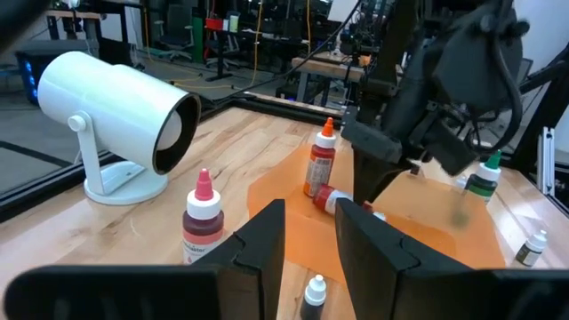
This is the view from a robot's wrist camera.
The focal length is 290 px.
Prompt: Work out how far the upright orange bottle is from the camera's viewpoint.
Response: 40.3 cm

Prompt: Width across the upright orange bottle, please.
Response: 3.4 cm

